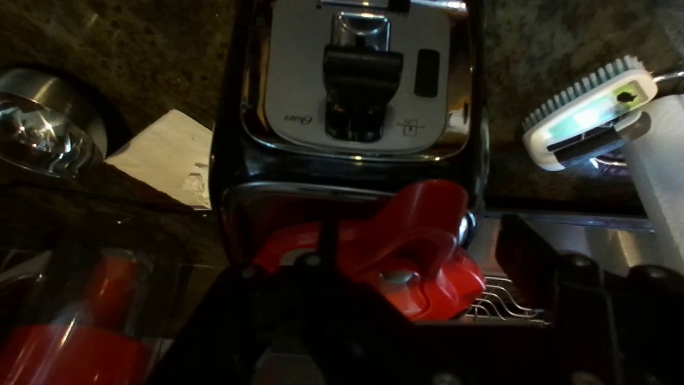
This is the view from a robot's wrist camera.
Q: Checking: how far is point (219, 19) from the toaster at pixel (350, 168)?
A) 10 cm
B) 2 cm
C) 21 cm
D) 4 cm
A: C)
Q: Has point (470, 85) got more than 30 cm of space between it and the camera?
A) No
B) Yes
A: A)
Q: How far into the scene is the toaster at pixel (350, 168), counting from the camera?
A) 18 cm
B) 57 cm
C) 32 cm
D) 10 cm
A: A)
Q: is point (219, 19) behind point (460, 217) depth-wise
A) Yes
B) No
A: A)
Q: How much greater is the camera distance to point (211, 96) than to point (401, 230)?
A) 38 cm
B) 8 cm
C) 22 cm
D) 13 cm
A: C)
